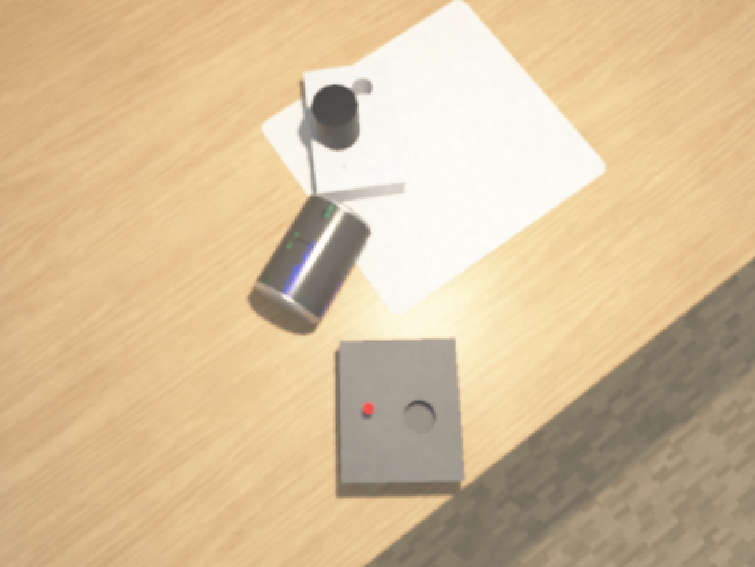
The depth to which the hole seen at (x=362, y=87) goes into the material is 3.7 centimeters.
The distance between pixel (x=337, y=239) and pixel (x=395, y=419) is 17.6 centimeters.
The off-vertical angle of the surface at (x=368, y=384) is 90°.
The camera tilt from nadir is 11°.
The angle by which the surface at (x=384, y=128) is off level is 0°.
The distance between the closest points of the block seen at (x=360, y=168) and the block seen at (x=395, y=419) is 15.0 centimeters.
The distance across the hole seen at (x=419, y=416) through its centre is 3.0 centimeters.
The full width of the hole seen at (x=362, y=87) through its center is 2.3 centimeters.
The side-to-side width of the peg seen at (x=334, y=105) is 4.5 centimeters.
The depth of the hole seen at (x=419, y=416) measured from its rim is 1.4 centimeters.
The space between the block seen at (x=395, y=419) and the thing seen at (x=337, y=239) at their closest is 2.7 centimeters.
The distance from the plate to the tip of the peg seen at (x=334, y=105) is 6.1 centimeters.
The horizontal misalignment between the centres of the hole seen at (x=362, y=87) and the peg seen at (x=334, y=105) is 5.5 centimeters.
